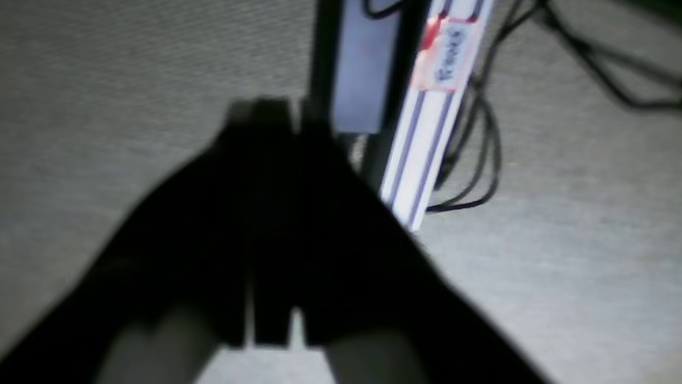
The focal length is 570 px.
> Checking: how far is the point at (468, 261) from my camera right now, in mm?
~794 millimetres.
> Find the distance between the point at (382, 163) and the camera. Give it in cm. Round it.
~62 centimetres.
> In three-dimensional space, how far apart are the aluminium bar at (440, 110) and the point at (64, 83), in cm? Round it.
~42 centimetres.
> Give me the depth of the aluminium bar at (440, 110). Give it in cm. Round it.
~58 centimetres.
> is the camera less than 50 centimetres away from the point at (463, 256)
No.
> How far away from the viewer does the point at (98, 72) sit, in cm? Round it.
~61 centimetres.
